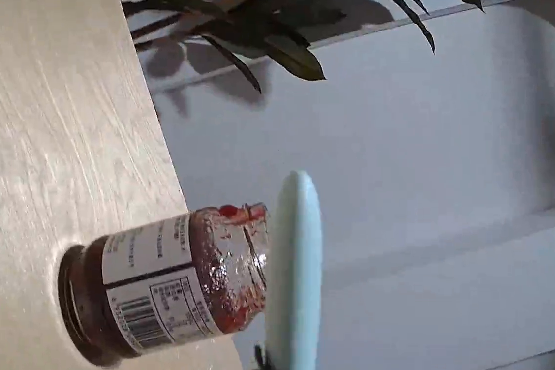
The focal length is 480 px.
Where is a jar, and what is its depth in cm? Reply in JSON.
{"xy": [184, 278], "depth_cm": 19.1}
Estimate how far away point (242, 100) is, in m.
1.67
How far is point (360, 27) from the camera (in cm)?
141.6
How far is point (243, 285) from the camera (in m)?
0.20
